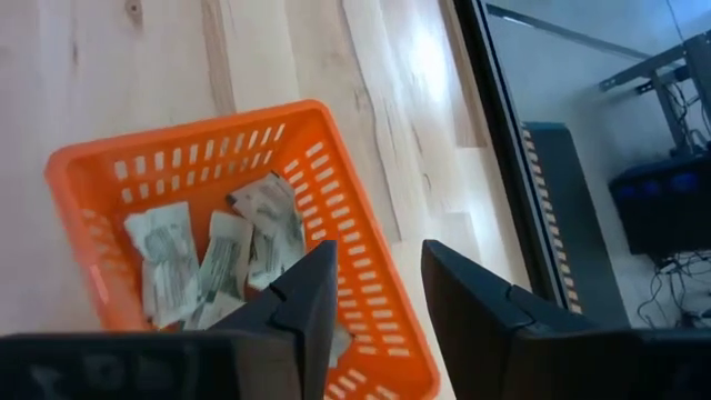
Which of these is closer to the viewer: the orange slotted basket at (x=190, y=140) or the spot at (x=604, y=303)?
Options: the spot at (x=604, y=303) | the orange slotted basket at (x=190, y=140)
the orange slotted basket at (x=190, y=140)
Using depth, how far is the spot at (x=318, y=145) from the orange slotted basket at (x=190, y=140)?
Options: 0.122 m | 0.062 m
0.062 m
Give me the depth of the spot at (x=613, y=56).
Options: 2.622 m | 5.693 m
2.622 m
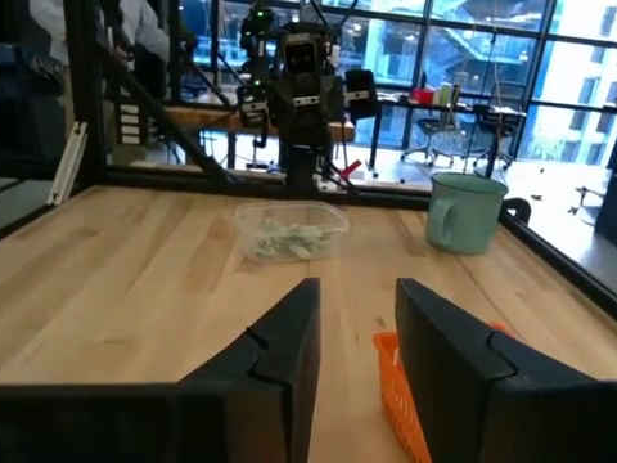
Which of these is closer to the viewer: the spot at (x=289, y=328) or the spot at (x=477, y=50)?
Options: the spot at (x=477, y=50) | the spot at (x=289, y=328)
the spot at (x=289, y=328)
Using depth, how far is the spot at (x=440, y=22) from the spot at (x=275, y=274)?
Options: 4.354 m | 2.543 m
4.354 m
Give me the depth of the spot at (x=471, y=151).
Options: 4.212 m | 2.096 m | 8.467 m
4.212 m
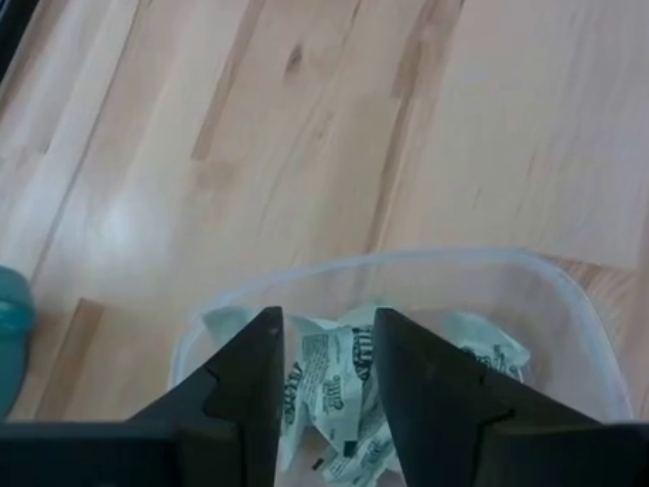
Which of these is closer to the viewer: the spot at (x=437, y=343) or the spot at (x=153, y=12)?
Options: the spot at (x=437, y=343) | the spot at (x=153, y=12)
the spot at (x=437, y=343)
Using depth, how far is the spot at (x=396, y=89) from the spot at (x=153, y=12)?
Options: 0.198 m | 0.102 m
0.198 m
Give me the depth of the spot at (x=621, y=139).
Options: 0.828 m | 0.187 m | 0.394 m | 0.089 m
0.187 m
